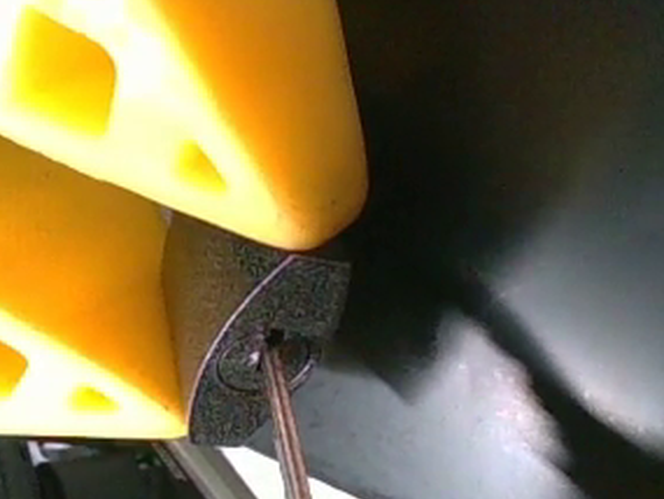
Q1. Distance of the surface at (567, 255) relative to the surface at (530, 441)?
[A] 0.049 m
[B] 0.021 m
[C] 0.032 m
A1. [B]

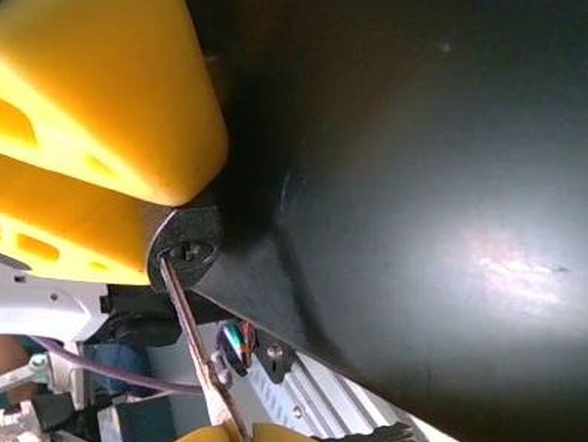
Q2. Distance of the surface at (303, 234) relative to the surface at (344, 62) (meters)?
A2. 0.027 m

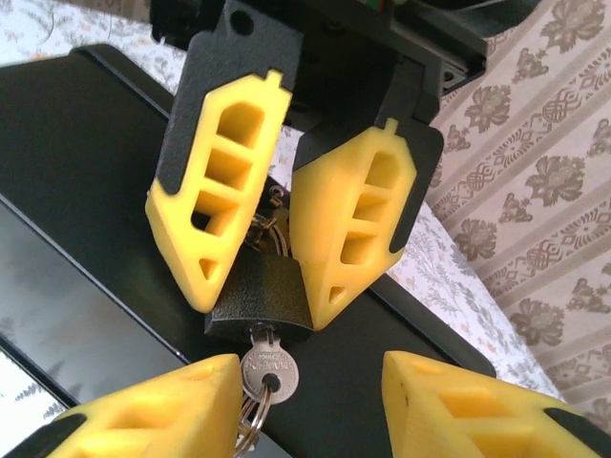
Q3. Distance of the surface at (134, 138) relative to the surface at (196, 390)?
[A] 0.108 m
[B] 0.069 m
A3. [A]

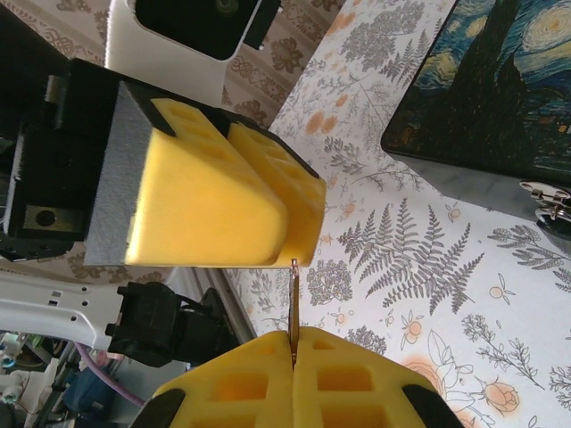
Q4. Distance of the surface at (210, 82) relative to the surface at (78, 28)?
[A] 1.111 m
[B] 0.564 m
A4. [B]

